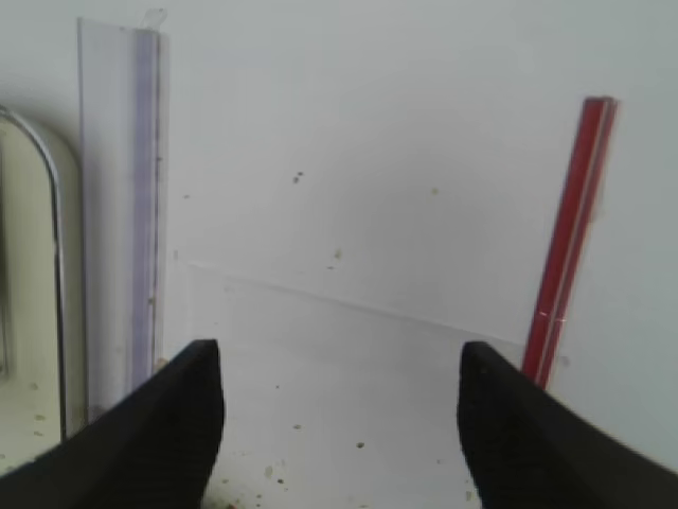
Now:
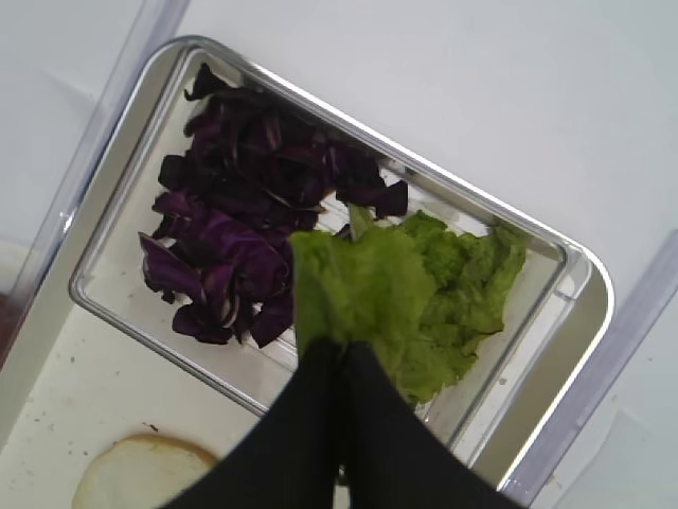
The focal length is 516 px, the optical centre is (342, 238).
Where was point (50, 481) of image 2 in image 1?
out of view
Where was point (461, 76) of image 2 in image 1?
out of view
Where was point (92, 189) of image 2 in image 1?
out of view
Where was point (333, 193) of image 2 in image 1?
out of view
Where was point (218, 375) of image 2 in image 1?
out of view
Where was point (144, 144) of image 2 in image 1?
out of view
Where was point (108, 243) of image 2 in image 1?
out of view
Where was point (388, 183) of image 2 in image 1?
out of view
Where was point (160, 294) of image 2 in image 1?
out of view
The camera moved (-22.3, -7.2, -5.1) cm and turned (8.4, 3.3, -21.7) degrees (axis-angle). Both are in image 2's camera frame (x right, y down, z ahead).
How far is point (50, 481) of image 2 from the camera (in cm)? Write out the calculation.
In image 1: out of view, so can't triangulate
Depth ~ 30.9 cm
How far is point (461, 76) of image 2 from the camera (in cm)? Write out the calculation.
In image 1: out of view, so can't triangulate
Depth ~ 26.1 cm
